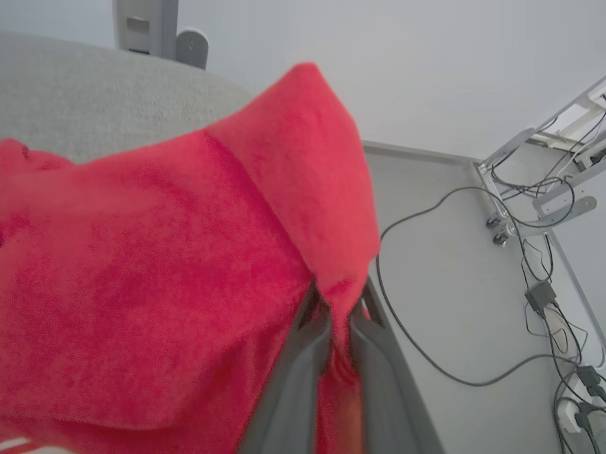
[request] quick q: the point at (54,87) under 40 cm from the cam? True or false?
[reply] true
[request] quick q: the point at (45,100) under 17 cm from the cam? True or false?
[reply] false
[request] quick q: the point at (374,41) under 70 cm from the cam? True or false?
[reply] true
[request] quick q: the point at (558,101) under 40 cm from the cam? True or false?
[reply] false
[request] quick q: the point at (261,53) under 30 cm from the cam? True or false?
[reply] false
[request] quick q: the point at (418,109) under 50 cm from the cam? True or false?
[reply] false
